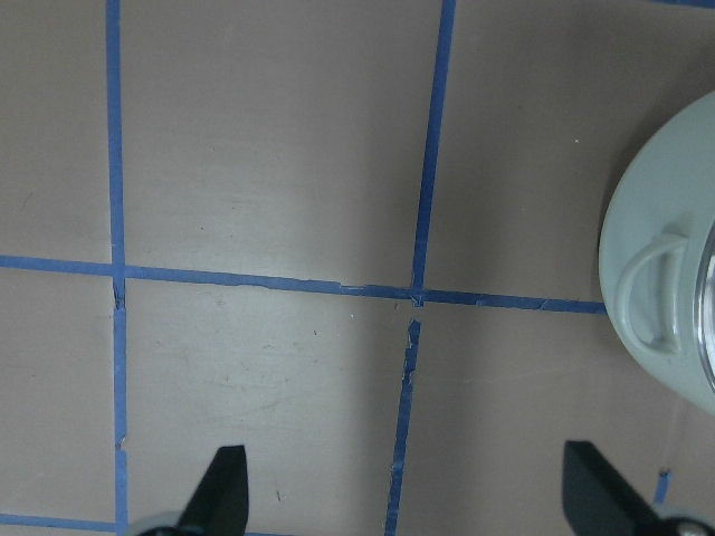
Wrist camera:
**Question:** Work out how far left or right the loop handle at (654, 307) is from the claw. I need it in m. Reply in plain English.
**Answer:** 0.162 meters to the right, more or less.

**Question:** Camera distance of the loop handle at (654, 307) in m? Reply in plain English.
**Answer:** It's roughly 0.310 meters from the lens.

